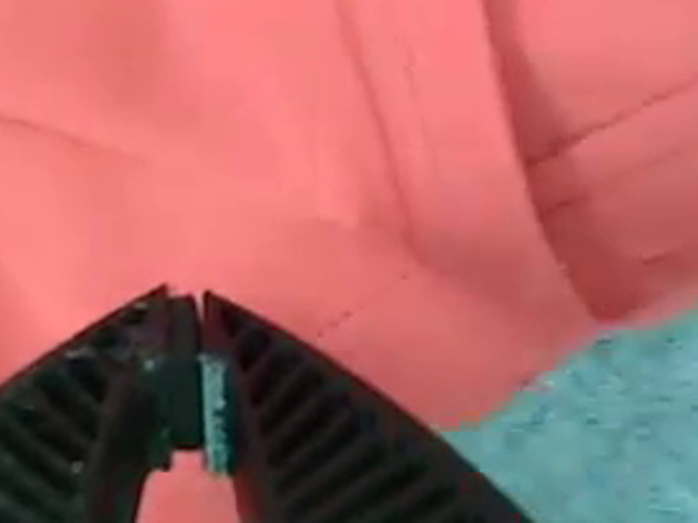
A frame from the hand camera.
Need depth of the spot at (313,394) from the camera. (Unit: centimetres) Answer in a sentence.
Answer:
Its depth is about 11.7 cm.
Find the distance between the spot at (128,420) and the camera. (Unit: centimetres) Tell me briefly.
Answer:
11.3 cm or so.
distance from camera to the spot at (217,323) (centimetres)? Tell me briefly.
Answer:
Depth: 13.0 cm.
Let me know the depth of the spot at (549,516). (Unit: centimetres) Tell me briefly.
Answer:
Approximately 20.2 cm.
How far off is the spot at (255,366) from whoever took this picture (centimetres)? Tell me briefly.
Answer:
Depth: 12.0 cm.
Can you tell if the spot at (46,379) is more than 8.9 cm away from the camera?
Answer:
Yep
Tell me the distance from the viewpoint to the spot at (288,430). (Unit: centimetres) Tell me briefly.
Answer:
Close to 11.0 cm.
